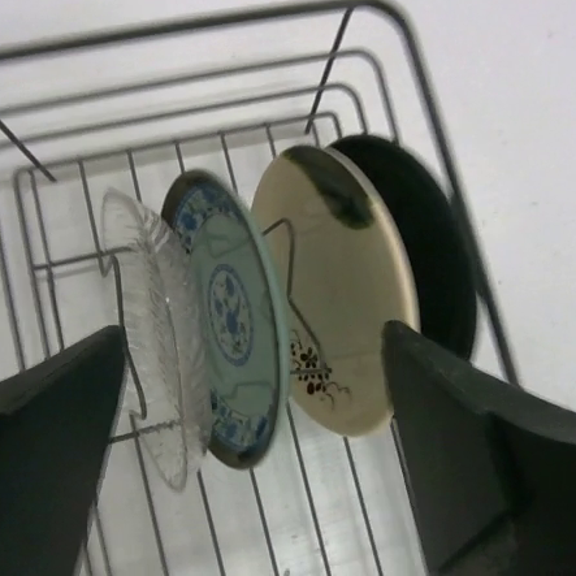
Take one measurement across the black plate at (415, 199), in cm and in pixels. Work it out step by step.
Physical size ≈ 10.6 cm
Edges: (371, 135), (473, 343)
Apparent size = √((473 - 371)² + (343 - 135)²) = 232 px
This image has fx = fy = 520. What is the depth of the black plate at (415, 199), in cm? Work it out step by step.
Distance = focal length · physical size / apparent size = 520 · 10.6 / 232 = 23.8 cm
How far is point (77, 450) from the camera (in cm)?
10.9
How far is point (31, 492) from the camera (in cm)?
8.9
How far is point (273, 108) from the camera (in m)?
0.36
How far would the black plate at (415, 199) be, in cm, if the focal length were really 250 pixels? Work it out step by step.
Distance = focal length · physical size / apparent size = 250 · 10.6 / 232 = 11.4 cm
